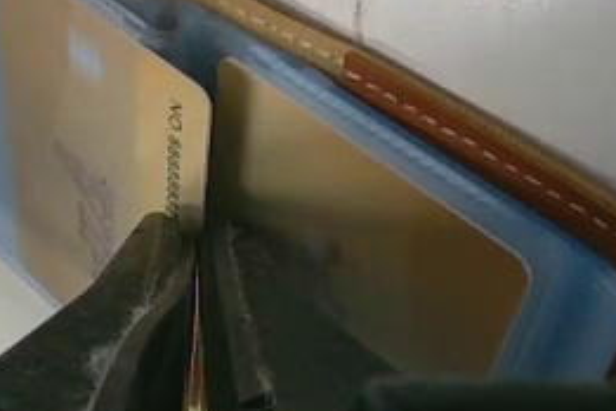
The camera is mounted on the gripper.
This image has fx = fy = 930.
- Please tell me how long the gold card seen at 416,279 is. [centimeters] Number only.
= 5.2
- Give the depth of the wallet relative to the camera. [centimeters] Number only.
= 14.9
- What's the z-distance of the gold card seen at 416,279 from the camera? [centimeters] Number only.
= 12.6
